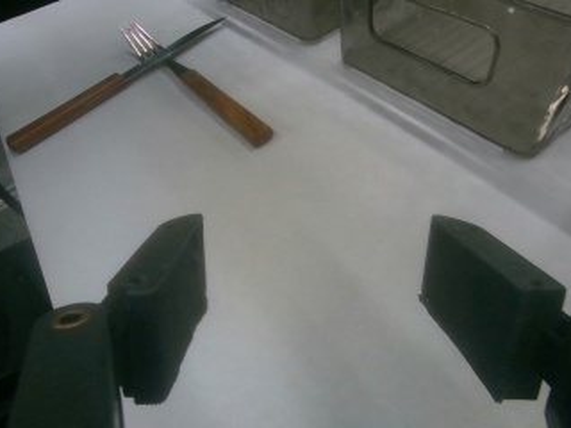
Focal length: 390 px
- Note to self: check how much farther the surface at (275, 145) is from the camera than the surface at (336, 280).
- Approximately 6.1 centimeters.
- Find the depth of the surface at (2, 298).
- Approximately 26.2 centimeters.
- Work out how far the surface at (568, 122) is from the camera's viewpoint.
- Approximately 20.7 centimeters.
- Judge whether the surface at (243, 97) lies more than 12 centimeters away from the camera. Reply YES or NO.
- YES.
- how far is the surface at (568, 122) from the surface at (2, 298) in real life
- Approximately 36.5 centimeters.
- How far do you reckon the surface at (336, 280) is from the surface at (275, 145)?
- Approximately 10.1 centimeters.
- Tell me the distance from the viewpoint to the surface at (475, 214).
- Approximately 19.4 centimeters.
